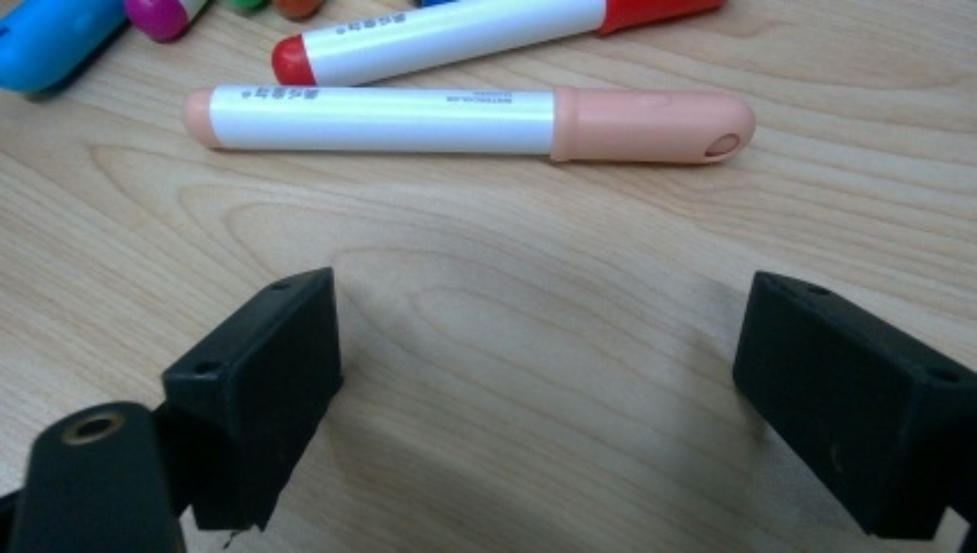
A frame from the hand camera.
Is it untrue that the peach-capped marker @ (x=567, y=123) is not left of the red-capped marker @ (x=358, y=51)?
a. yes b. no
b.
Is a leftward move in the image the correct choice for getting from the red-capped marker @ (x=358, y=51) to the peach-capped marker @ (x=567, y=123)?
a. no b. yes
a.
